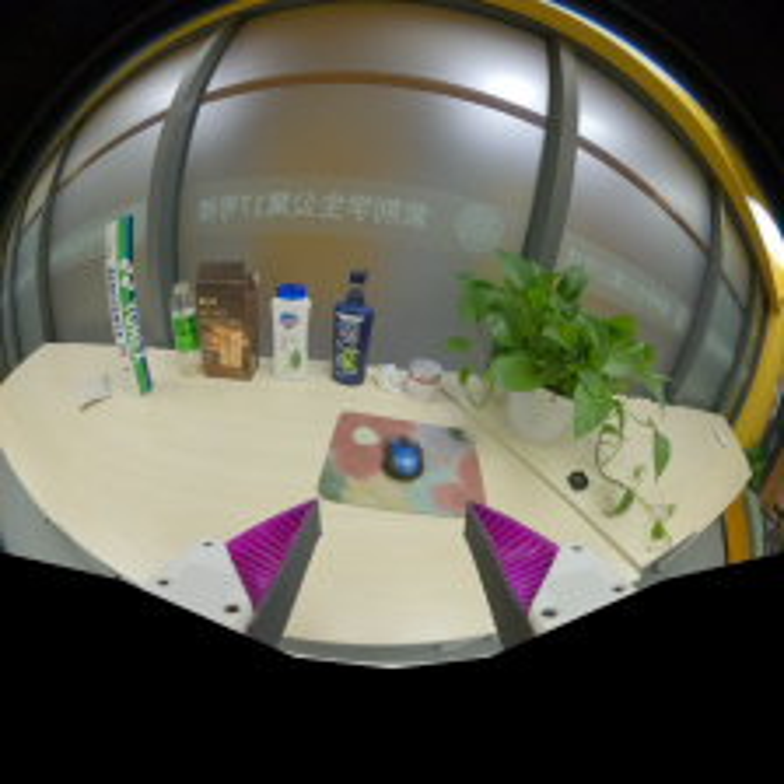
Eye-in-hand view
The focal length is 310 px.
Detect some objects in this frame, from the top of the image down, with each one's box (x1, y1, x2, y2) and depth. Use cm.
green potted plant: [458, 252, 676, 542], 47.8 cm
brown box: [196, 262, 259, 382], 50.2 cm
dark blue pump bottle: [332, 270, 374, 385], 57.1 cm
white bottle: [172, 280, 203, 374], 50.6 cm
white bottle: [270, 284, 312, 382], 54.3 cm
small round jar: [402, 357, 441, 402], 62.1 cm
small white packet: [374, 364, 402, 392], 66.4 cm
colorful mouse pad: [318, 413, 486, 518], 45.3 cm
blue computer mouse: [382, 438, 424, 480], 45.0 cm
small black round object: [567, 472, 588, 490], 48.5 cm

